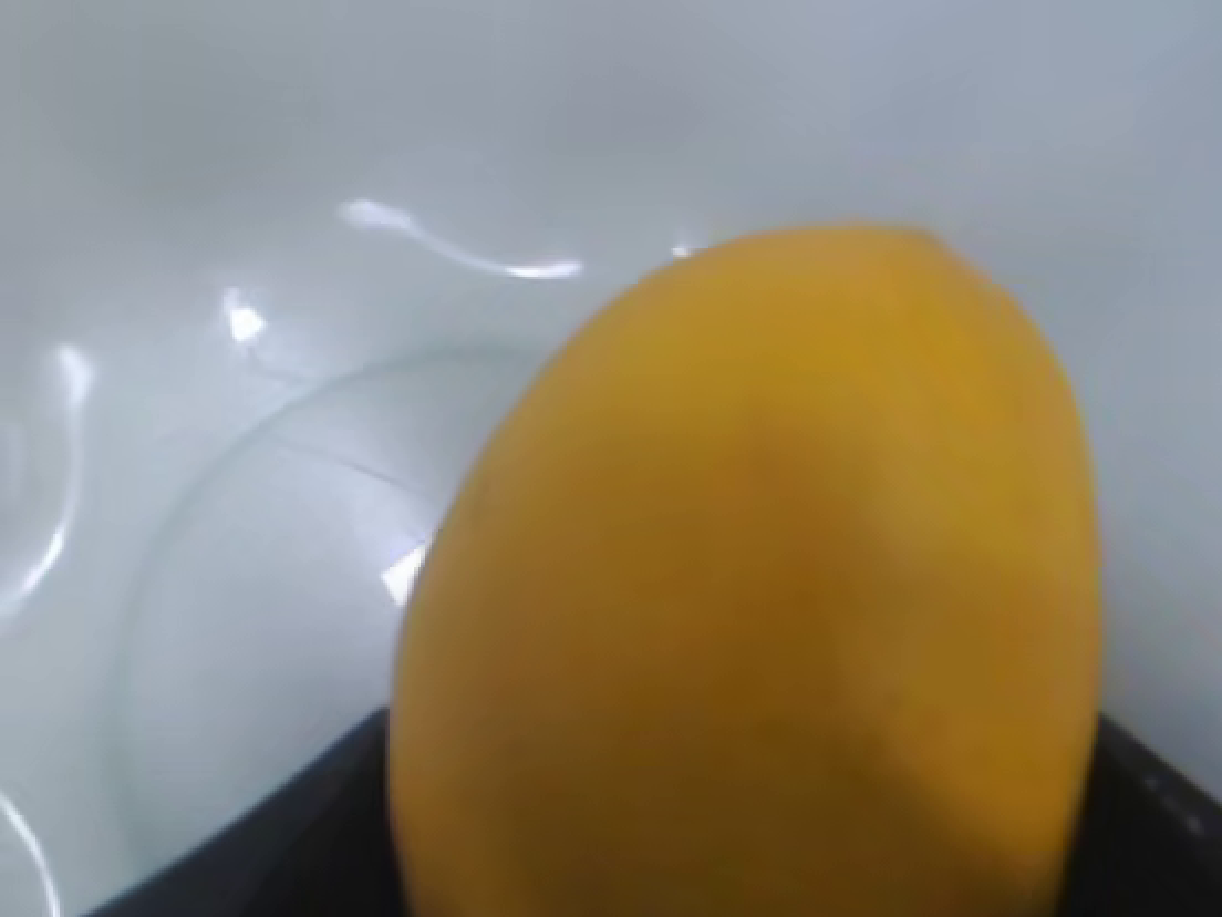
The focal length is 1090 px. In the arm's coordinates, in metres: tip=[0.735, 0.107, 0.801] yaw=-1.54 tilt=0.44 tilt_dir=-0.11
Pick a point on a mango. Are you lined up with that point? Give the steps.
Mango: at (751, 619)
Going straight down, the gripper lands at: (728, 779)
Error right in the picture ~ -0.001 m
Error up in the picture ~ 0.019 m
Picture right, in the arm's axes = (cos(yaw), sin(yaw)) = (cos(-1.54), sin(-1.54)) = (0.031, -1.000)
Picture up, in the arm's axes = (-sin(yaw), cos(yaw)) = (1.000, 0.031)
Move = error right * picture right + error up * picture up = -0.001 * (0.031, -1.000) + 0.019 * (1.000, 0.031) = (0.019, 0.002) m
New position = tip + move = (0.735, 0.107) + (0.019, 0.002) = (0.754, 0.109) m
Distance to move = sqrt(0.019**2 + 0.002**2) = 0.019 m
Lined up (within 0.02 m)? 0.019 < 0.02, so yes
